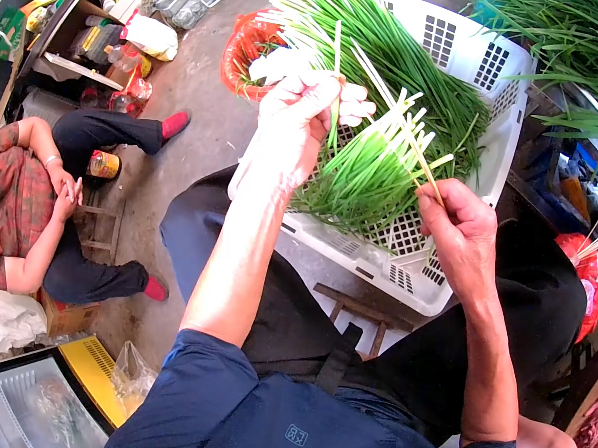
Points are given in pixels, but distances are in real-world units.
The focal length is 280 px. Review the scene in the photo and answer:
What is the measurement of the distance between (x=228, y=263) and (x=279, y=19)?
0.346m

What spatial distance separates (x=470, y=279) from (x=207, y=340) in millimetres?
280

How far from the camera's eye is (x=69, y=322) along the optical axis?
848 mm

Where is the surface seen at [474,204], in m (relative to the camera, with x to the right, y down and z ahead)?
(0.154, -0.020, 0.205)

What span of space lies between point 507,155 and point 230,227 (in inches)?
14.59

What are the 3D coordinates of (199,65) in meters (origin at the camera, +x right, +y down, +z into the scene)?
(-0.393, -0.650, 0.926)

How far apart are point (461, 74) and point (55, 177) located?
3.420 ft

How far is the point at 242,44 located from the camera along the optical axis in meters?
0.601

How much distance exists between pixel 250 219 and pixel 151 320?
91.6 cm

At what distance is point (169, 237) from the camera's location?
12.98 inches

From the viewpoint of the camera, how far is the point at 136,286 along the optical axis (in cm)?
85.8

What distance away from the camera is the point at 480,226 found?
0.662ft

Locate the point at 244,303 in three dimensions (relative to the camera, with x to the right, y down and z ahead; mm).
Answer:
(-62, 90, 300)

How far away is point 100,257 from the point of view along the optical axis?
1.026m

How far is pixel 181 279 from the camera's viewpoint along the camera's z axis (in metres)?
0.330

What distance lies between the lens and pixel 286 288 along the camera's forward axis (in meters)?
0.399

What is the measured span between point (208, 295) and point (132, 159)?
40.14 inches

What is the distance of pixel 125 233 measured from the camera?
1.012 metres
